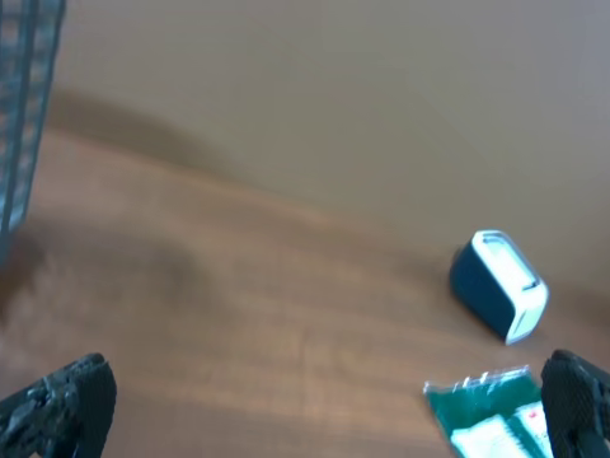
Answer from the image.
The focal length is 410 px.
Let me know the depth of the scanner @ <500, 286>. Answer in a sentence. Answer: Relative to the camera, the scanner @ <500, 286> sits at a depth of 48.2cm.
Which has the larger depth value, the point at <78, 411> or the point at <451, 285>? Answer in a sentence. Answer: Of the pair the point at <78, 411> and the point at <451, 285>, the one farther out is the point at <451, 285>.
Estimate depth: the point at <5, 172>. Answer in a sentence. Answer: The picture puts the point at <5, 172> at a depth of 27.7cm.
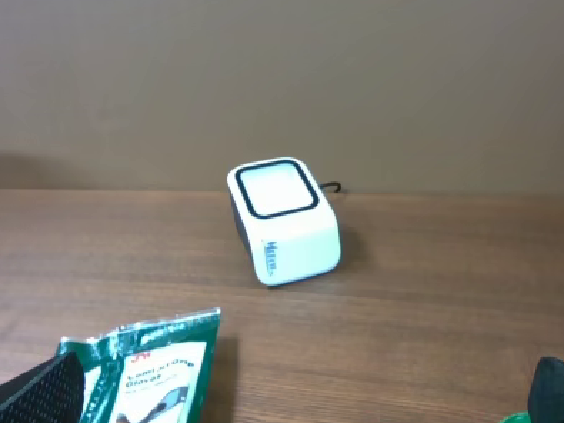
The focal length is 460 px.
Let me know the depth of the scanner @ <280, 220>. Answer in a sentence. Answer: Relative to the camera, the scanner @ <280, 220> sits at a depth of 44.6cm.
Which has the larger depth value, the package @ <142, 387> or the point at <242, 59>? Answer in a sentence. Answer: Of the pair the package @ <142, 387> and the point at <242, 59>, the one farther out is the point at <242, 59>.
Estimate depth: the point at <439, 343>. Answer in a sentence. Answer: The picture puts the point at <439, 343> at a depth of 36.1cm.
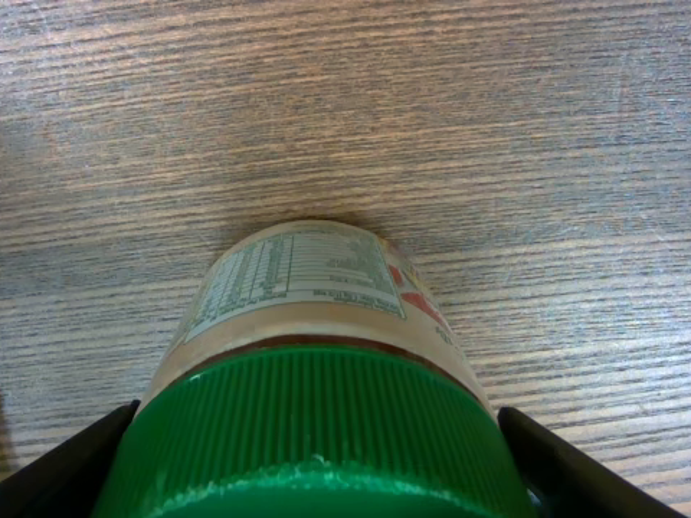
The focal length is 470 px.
Let me know the depth of the nutrition label @ <295, 281>. Answer in a sentence. Answer: Relative to the camera, the nutrition label @ <295, 281> sits at a depth of 8.6cm.
Which has the larger depth value, the ribbed green lid @ <317, 432> or the point at <42, 115>? Answer in a sentence. Answer: Of the pair the ribbed green lid @ <317, 432> and the point at <42, 115>, the one farther out is the point at <42, 115>.
Estimate depth: the point at <529, 85>. Answer in a sentence. Answer: The picture puts the point at <529, 85> at a depth of 11.4cm.
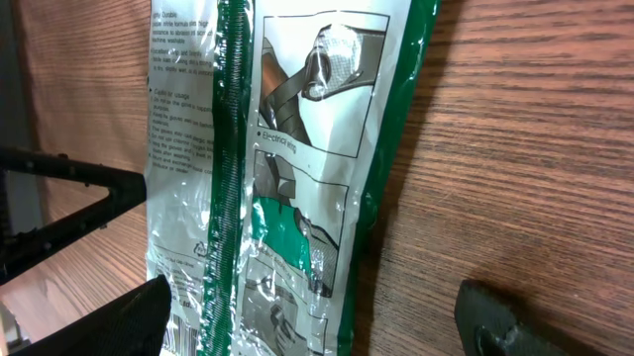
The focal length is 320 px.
Let me know the depth of the point at <478, 124>. Answer in a sentence. Answer: Relative to the camera, the point at <478, 124> sits at a depth of 8.7cm.
Which has the larger depth value, the packet @ <296, 178> or the point at <64, 84>? Answer in a sentence. Answer: Of the pair the packet @ <296, 178> and the point at <64, 84>, the one farther out is the point at <64, 84>.
Estimate depth: the point at <274, 280>. Answer in a sentence. Answer: The picture puts the point at <274, 280> at a depth of 11.7cm.
